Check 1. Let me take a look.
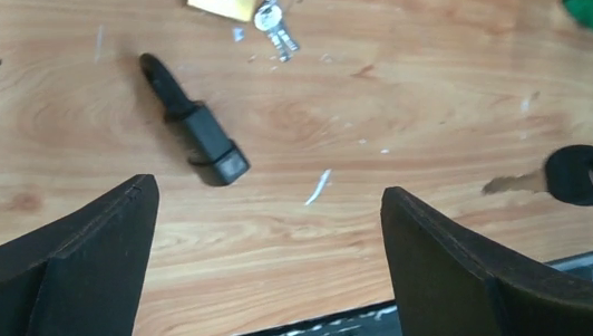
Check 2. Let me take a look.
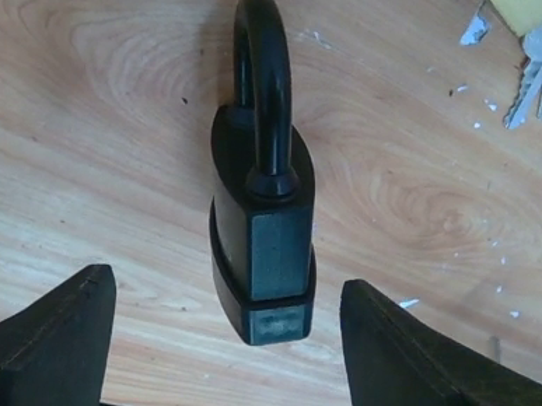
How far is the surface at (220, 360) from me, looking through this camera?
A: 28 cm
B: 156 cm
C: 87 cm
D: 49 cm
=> A
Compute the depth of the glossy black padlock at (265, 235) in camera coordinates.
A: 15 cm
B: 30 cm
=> A
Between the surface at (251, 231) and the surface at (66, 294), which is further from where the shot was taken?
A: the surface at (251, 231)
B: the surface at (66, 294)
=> A
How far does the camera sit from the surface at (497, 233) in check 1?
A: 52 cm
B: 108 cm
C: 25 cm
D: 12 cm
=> A
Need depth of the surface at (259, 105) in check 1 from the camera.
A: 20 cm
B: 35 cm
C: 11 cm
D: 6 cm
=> B
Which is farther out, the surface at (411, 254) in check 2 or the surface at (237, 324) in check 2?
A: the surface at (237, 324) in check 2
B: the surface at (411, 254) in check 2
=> B
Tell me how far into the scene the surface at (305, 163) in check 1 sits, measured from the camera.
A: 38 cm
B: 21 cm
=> A
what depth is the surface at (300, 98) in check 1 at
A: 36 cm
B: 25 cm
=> A
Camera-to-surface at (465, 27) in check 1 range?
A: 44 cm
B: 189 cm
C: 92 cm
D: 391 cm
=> A
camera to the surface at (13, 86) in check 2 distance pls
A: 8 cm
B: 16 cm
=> B
